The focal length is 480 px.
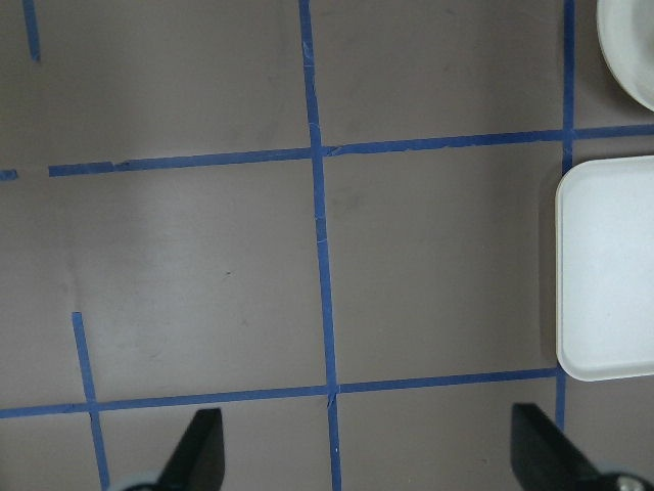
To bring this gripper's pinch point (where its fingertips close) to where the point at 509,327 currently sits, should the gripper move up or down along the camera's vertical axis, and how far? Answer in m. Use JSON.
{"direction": "down", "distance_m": 0.025}

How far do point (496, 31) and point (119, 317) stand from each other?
447 millimetres

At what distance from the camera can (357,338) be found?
478 millimetres

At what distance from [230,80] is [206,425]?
1.190ft

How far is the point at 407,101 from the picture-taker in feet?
1.436

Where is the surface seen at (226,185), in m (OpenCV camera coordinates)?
(-0.097, -0.056, 0.448)

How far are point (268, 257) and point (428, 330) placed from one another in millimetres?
177

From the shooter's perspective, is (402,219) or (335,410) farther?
(335,410)

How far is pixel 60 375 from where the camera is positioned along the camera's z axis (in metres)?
0.479

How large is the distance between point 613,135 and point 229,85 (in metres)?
0.362

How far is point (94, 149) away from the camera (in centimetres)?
43.9

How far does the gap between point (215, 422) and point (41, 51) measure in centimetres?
42.8

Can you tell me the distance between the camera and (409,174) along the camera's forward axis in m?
0.450

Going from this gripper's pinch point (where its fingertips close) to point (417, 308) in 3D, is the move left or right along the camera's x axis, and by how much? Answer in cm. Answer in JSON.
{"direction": "right", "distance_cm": 7.6}

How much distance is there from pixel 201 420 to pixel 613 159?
1.478 feet

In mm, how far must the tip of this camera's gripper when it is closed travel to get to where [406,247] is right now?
314

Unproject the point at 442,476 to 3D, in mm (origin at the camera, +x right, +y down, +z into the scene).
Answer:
(122, 247, 509)

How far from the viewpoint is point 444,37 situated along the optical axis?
428 millimetres

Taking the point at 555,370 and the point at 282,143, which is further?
the point at 555,370

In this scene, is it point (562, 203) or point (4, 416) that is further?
point (4, 416)

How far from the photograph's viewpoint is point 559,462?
0.114 m

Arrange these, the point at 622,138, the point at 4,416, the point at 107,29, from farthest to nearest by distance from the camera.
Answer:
the point at 4,416, the point at 622,138, the point at 107,29

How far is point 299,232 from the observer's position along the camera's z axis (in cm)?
45.8

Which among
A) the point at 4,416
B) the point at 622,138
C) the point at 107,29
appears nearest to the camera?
the point at 107,29

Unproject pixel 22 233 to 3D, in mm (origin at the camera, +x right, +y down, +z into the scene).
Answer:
(-292, -11, 452)

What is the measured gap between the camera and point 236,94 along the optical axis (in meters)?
0.433

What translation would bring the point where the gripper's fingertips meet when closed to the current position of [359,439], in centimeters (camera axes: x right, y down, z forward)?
(2.0, 14.6, 33.9)
